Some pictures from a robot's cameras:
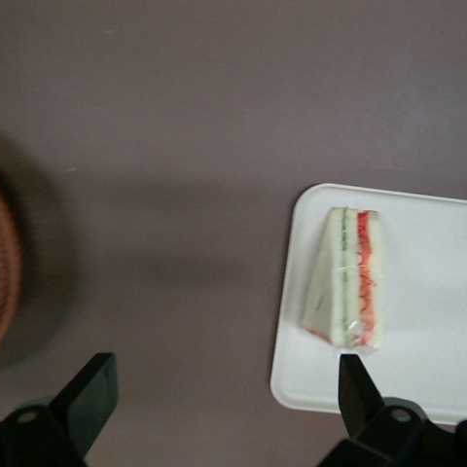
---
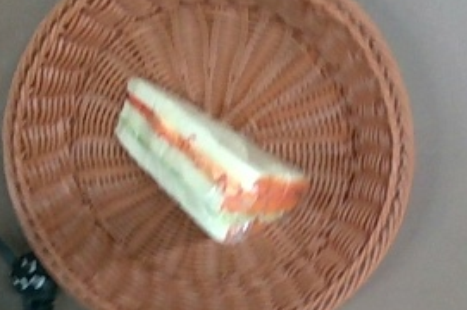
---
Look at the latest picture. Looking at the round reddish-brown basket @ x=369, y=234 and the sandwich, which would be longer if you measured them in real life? the round reddish-brown basket
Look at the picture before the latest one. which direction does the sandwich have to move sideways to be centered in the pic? left
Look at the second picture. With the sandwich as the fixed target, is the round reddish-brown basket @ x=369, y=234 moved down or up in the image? up
